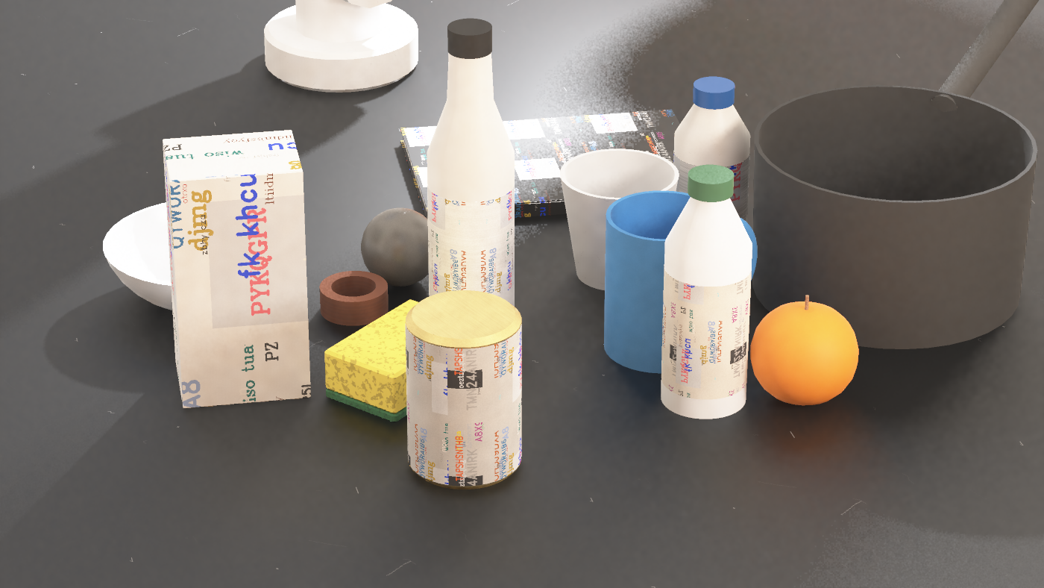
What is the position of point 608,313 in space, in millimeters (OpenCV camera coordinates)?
(60, 13, 2063)

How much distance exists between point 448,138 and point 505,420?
0.224 metres

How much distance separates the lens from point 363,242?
2151 mm

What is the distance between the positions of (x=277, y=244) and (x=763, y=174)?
1.183 ft

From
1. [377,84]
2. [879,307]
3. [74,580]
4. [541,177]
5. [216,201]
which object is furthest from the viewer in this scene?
[377,84]

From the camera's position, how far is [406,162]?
2.358m

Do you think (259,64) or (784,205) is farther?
(259,64)

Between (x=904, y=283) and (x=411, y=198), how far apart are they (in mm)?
428

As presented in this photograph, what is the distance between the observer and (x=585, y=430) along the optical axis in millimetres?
1985

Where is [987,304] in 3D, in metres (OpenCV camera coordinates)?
(0.327, 0.007, 2.094)

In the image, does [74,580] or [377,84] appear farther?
[377,84]

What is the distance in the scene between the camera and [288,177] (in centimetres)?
194.5

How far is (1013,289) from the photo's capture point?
2119mm

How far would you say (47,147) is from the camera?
7.815 ft

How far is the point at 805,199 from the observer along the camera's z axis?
206.0cm

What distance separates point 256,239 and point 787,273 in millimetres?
388

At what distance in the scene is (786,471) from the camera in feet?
6.359
